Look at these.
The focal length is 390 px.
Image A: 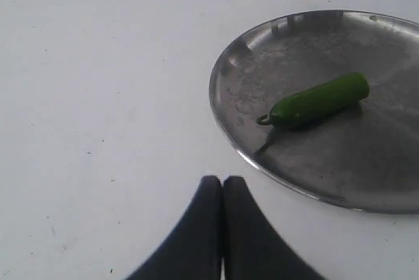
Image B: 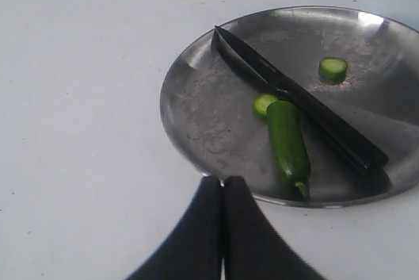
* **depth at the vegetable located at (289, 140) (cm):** 28
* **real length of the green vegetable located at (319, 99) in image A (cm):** 10
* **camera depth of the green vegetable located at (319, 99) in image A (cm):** 31
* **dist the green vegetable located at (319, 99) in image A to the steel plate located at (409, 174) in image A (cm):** 8
